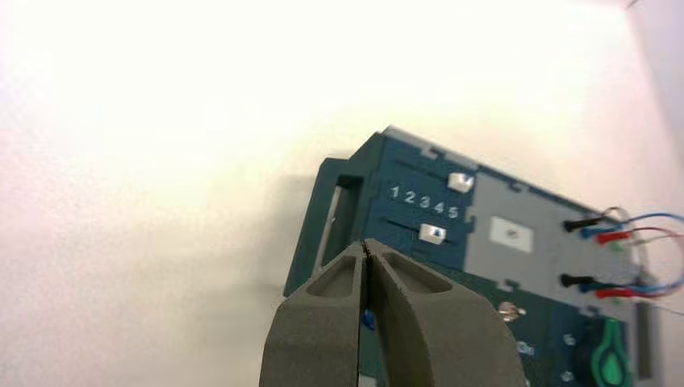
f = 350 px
Of the two, the spot at pixel column 179, row 71 and the spot at pixel column 371, row 67, the farther is the spot at pixel column 371, row 67.
Out of the spot at pixel column 545, row 33 and the spot at pixel column 218, row 332, the one further from the camera is the spot at pixel column 545, row 33.
The camera is separated from the spot at pixel column 207, row 314 by 311mm.
The photo places the spot at pixel column 132, row 231 at a depth of 307mm.
